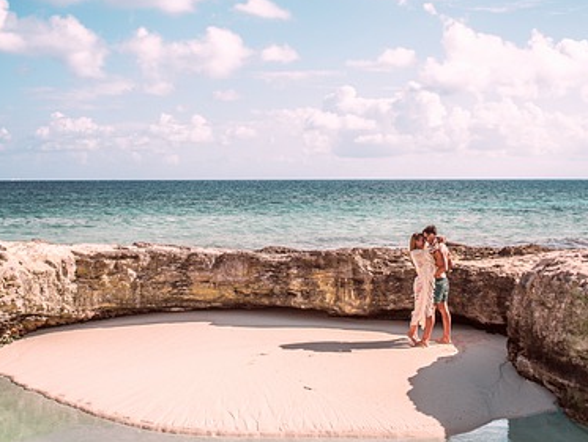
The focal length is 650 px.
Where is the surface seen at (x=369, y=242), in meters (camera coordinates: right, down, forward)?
(2.67, 0.76, 23.11)

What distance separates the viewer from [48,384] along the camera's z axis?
299 inches

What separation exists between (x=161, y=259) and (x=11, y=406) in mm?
3290

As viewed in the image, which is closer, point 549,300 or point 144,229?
point 549,300

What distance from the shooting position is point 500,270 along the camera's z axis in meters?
9.34

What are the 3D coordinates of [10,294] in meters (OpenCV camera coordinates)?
(-3.82, 0.99, 8.73)

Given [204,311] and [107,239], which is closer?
[204,311]

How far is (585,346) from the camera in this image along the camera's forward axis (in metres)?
6.61

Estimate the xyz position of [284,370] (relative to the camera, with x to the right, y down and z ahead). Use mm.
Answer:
(-115, 1796, 7811)

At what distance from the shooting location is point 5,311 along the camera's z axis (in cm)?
872

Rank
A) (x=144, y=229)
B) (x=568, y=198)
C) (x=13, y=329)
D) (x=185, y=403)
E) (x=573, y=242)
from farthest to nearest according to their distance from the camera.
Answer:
(x=568, y=198) > (x=144, y=229) > (x=573, y=242) > (x=13, y=329) > (x=185, y=403)

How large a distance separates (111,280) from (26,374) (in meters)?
2.14

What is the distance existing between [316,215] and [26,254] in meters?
25.6

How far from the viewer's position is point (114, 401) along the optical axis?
7.08m

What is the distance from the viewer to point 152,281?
9819mm

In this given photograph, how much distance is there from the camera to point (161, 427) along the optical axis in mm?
6449

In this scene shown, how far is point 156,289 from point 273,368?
280 centimetres

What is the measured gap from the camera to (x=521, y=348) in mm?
7789

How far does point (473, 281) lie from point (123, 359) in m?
5.04

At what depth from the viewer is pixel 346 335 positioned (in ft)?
30.6

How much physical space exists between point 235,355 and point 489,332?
379 cm

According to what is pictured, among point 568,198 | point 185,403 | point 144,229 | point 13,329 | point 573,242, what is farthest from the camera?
point 568,198

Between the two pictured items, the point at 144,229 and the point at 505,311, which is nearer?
the point at 505,311
